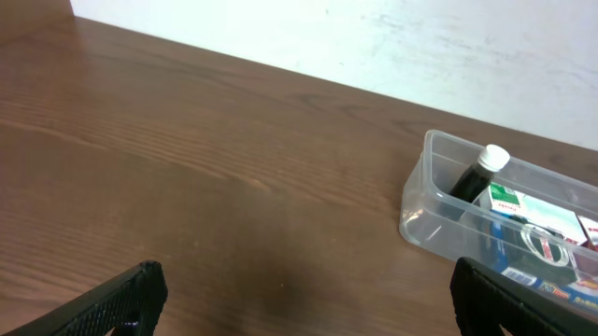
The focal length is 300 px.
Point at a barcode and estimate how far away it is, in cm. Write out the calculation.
Pixel: (516, 272)
Endpoints: (505, 270), (533, 282)
Apparent size = sqrt((533 - 505)**2 + (282 - 270)**2) = 30 px
Actual size ~ 3.7 cm
Distance = focal length * actual size / apparent size = 300 * 3.7 / 30 = 37.0 cm
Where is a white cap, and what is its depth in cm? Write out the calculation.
Pixel: (492, 160)
Endpoints: (487, 168), (501, 147)
Apparent size = sqrt((501 - 487)**2 + (168 - 147)**2) = 25 px
Actual size ~ 3.0 cm
Distance = focal length * actual size / apparent size = 300 * 3.0 / 25 = 36.0 cm
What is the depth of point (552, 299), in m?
0.362
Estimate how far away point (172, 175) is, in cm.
38.9
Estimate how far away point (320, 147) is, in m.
0.492
